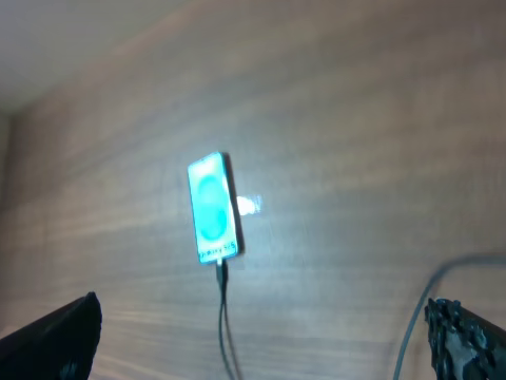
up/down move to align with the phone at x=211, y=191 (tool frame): 0.13 m down.
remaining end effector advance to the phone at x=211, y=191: 0.36 m.
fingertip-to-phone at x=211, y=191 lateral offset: 0.08 m to the left.
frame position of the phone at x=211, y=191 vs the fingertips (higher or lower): Higher.
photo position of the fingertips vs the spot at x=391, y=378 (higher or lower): Higher.
